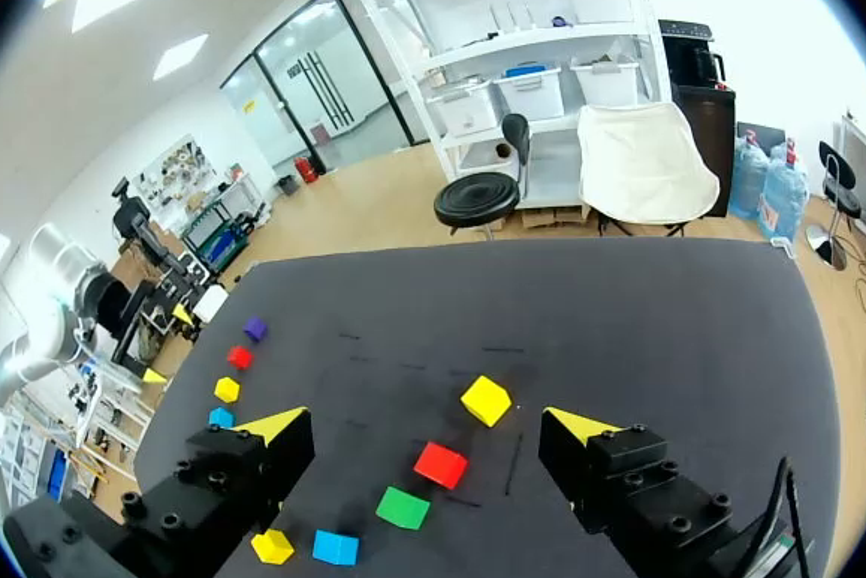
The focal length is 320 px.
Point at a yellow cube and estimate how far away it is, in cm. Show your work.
Position in the image: (486, 397)
Edges: (473, 415), (500, 385)
Size in pixels = sqrt((500 - 473)^2 + (415 - 385)^2) = 40 px
True size: about 3.5 cm
Distance = focal length * true size / size in pixels = 320 * 3.5 / 40 = 28.0 cm
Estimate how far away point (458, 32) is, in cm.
135.0
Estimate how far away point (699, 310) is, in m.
0.250
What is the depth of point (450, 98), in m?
1.186
